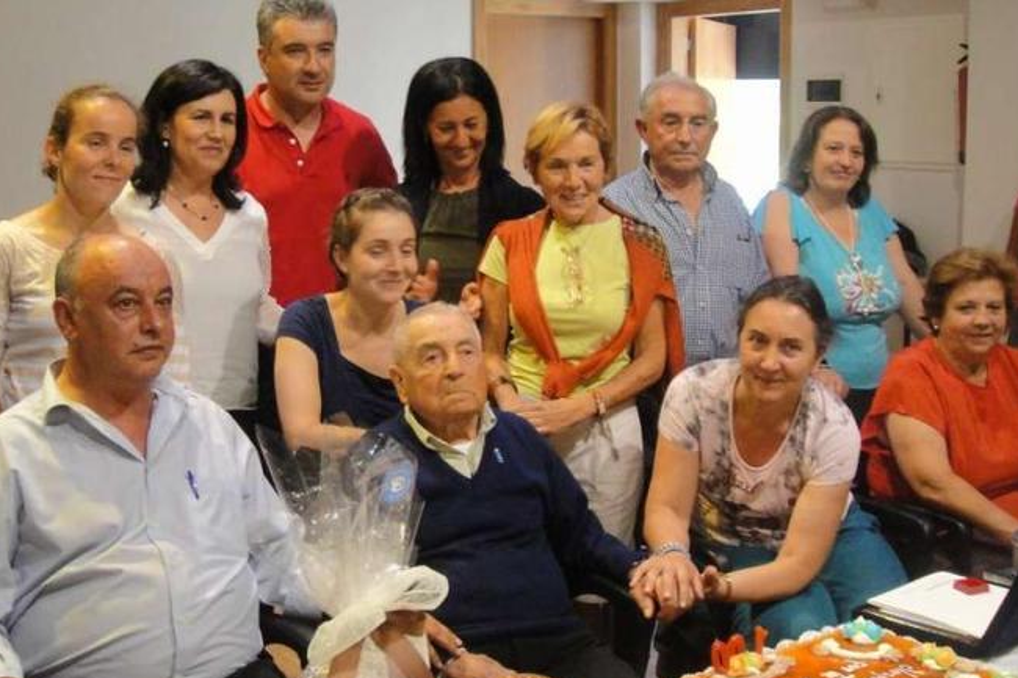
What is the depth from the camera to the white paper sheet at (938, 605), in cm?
233.0
